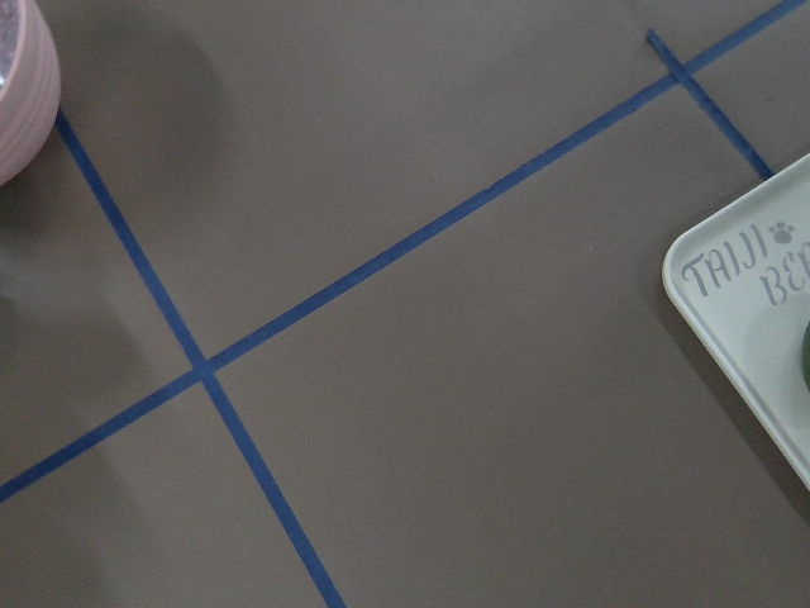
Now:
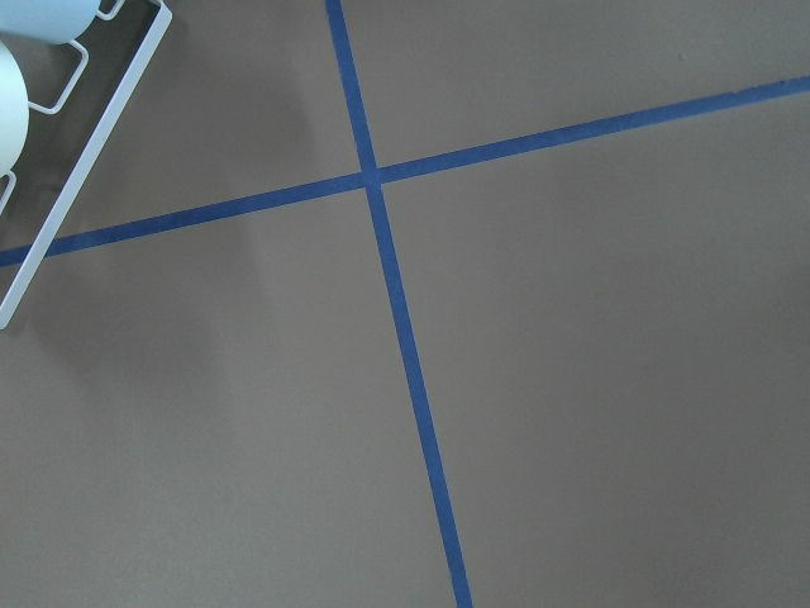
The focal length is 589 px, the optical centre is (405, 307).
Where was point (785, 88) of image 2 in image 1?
[528, 170]
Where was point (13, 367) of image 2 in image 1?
out of view
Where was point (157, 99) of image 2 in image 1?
[2, 369]
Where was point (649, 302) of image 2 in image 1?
[485, 390]
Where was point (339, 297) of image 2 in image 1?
[206, 486]
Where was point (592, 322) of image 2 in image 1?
[441, 426]
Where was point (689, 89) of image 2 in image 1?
[448, 200]
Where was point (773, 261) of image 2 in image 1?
[579, 315]
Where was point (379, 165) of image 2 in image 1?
[207, 357]
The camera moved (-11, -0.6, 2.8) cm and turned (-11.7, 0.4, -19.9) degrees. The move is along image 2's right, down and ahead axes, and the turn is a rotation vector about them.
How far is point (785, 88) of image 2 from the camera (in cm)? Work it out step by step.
In image 1: (528, 170)
Lens distortion: small
With the camera's turn undone = (528, 170) rotated by (11.7, -0.4, 19.9) degrees = (595, 92)
Shift in x = 595 − 785 = -190 px
Pixels from centre = 595 − 405 = 190 px
Depth = (focal length × move right − pixels from centre × move ahead) ÷ shift = (589 × (-11) − 190 × 2.8) ÷ (-190) = (-6479 − 532) ÷ (-190) = -7011 ÷ (-190) = 36.9 cm
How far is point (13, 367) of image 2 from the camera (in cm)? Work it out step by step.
In image 1: out of view, so can't triangulate
Depth by eye ≈ 36.2 cm
